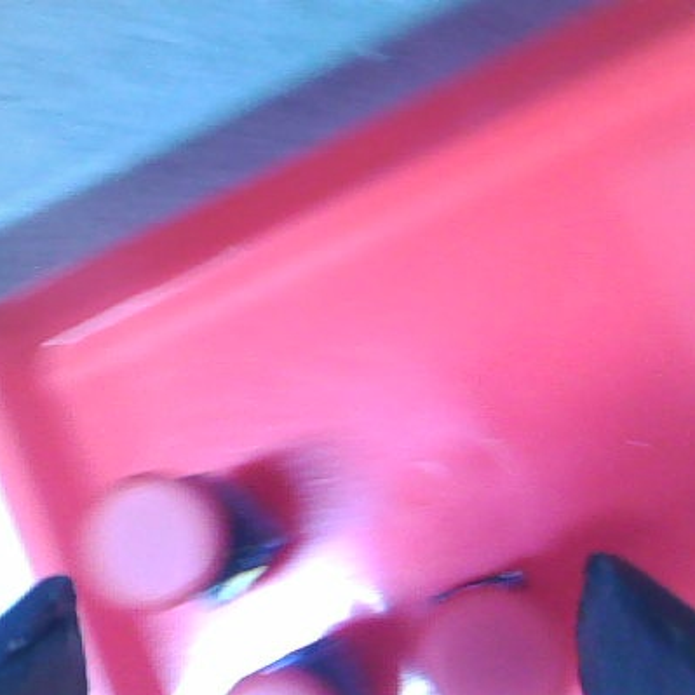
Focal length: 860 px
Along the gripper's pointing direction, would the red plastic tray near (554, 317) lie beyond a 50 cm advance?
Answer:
nope
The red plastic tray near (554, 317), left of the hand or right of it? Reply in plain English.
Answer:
In this image, the red plastic tray near (554, 317) sits on the gripper's right.
